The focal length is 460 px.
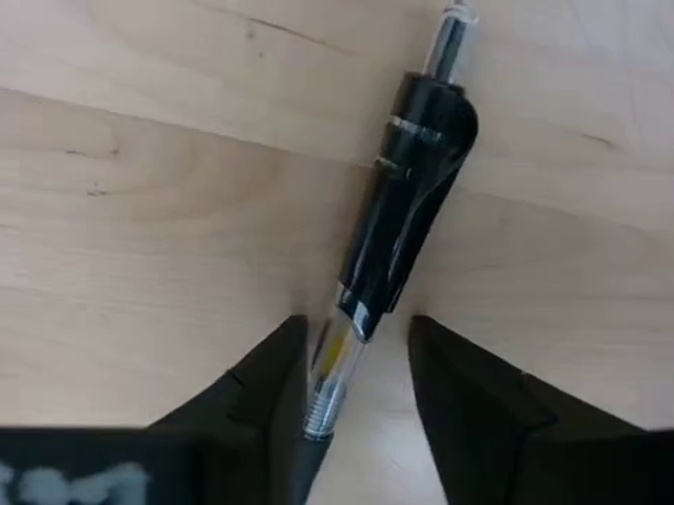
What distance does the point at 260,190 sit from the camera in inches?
2.90

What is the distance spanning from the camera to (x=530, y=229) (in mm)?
80

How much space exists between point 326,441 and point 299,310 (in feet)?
0.100

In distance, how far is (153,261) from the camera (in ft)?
0.253

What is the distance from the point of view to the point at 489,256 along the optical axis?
8.1 centimetres

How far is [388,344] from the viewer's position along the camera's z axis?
87 millimetres

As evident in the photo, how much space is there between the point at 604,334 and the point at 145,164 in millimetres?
89

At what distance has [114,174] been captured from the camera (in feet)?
0.232

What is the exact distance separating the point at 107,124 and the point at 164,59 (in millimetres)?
13

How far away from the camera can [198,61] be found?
6.5 cm

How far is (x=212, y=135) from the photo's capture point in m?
0.070

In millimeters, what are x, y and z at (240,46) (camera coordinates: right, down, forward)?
(-14, -30, 65)

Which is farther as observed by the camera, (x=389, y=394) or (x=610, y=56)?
(x=389, y=394)

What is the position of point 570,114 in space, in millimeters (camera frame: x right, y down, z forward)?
(36, -22, 73)

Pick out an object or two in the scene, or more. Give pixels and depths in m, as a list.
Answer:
- pale wood table [73,211]: 0.072 m
- black pen [403,211]: 0.074 m

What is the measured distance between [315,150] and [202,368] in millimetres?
47
